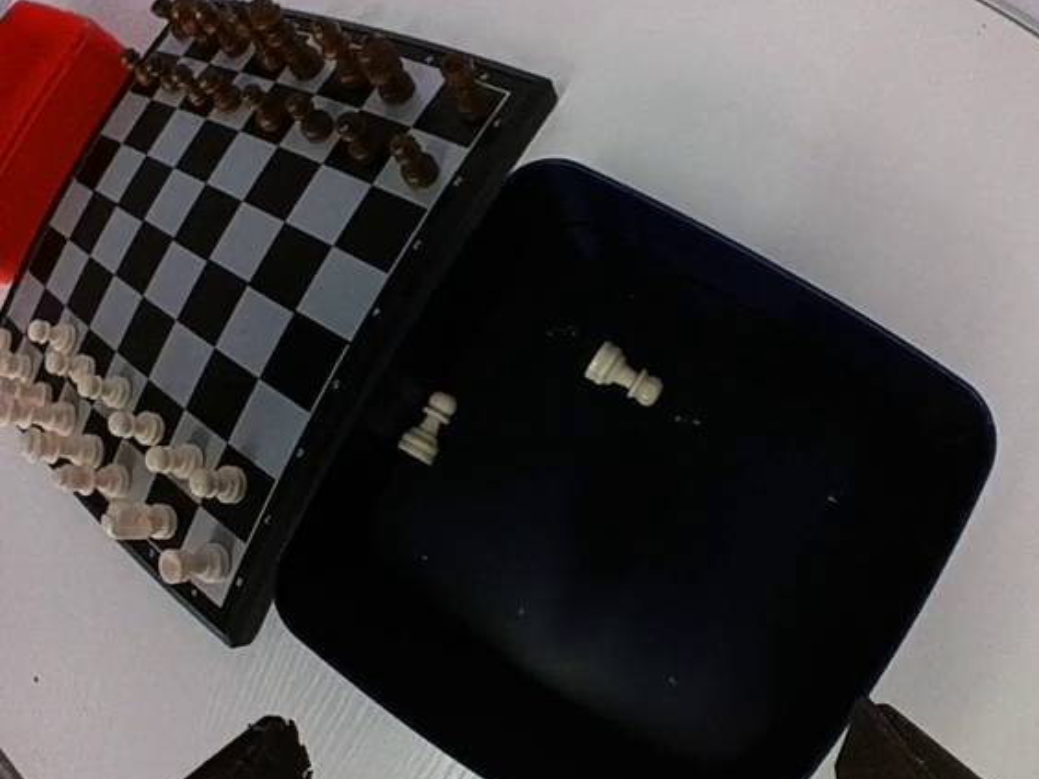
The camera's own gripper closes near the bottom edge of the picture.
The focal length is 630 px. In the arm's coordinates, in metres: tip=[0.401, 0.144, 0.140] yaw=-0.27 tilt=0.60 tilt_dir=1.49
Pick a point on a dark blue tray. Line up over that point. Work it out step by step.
Dark blue tray: pixel (632, 606)
Going straight down, the gripper lands at: (620, 622)
Gap right in the image ≈ 0.004 m
Gap up in the image ≈ 0.006 m
Image right, in the arm's axes = (cos(yaw), sin(yaw)) = (cos(-0.27), sin(-0.27)) = (0.964, -0.267)
Image up, in the arm's axes = (-sin(yaw), cos(yaw)) = (0.267, 0.964)
Move = gap right * image right + gap up * image up = 0.004 * (0.964, -0.267) + 0.006 * (0.267, 0.964) = (0.005, 0.005) m
New position = tip + move = (0.401, 0.144) + (0.005, 0.005) = (0.406, 0.149) m
Length of the move = sqrt(0.005^2 + 0.005^2) = 0.007 m
Lined up before moving (within 0.02 m)? 0.007 < 0.02, so yes
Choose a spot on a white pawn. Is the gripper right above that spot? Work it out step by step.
White pawn: pixel (419, 444)
Going straight down, the gripper lands at: (620, 622)
Gap right in the image ≈ -0.074 m
Gap up in the image ≈ 0.068 m
Image right, in the arm's axes = (cos(yaw), sin(yaw)) = (cos(-0.27), sin(-0.27)) = (0.964, -0.267)
Image up, in the arm's axes = (-sin(yaw), cos(yaw)) = (0.267, 0.964)
Move = gap right * image right + gap up * image up = -0.074 * (0.964, -0.267) + 0.068 * (0.267, 0.964) = (-0.053, 0.085) m
New position = tip + move = (0.401, 0.144) + (-0.053, 0.085) = (0.348, 0.229) m
Length of the move = sqrt((-0.053)^2 + 0.085^2) = 0.100 m
Lined up (within 0.02 m)? 0.100 >= 0.02, so no
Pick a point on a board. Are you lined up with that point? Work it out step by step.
Board: pixel (240, 269)
Going straight down, the gripper lands at: (620, 622)
Gap right in the image ≈ -0.167 m
Gap up in the image ≈ 0.150 m
Image right, in the arm's axes = (cos(yaw), sin(yaw)) = (cos(-0.27), sin(-0.27)) = (0.964, -0.267)
Image up, in the arm's axes = (-sin(yaw), cos(yaw)) = (0.267, 0.964)
Move = gap right * image right + gap up * image up = -0.167 * (0.964, -0.267) + 0.150 * (0.267, 0.964) = (-0.121, 0.189) m
New position = tip + move = (0.401, 0.144) + (-0.121, 0.189) = (0.280, 0.333) m
Length of the move = sqrt((-0.121)^2 + 0.189^2) = 0.224 m
Lined up (within 0.02 m)? 0.224 >= 0.02, so no
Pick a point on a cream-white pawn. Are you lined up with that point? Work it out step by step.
Cream-white pawn: pixel (207, 564)
Going straight down, the gripper lands at: (620, 622)
Gap right in the image ≈ -0.168 m
Gap up in the image ≈ 0.019 m
Image right, in the arm's axes = (cos(yaw), sin(yaw)) = (cos(-0.27), sin(-0.27)) = (0.964, -0.267)
Image up, in the arm's axes = (-sin(yaw), cos(yaw)) = (0.267, 0.964)
Move = gap right * image right + gap up * image up = -0.168 * (0.964, -0.267) + 0.019 * (0.267, 0.964) = (-0.157, 0.063) m
New position = tip + move = (0.401, 0.144) + (-0.157, 0.063) = (0.244, 0.207) m
Length of the move = sqrt((-0.157)^2 + 0.063^2) = 0.169 m
Lined up (within 0.02 m)? 0.169 >= 0.02, so no
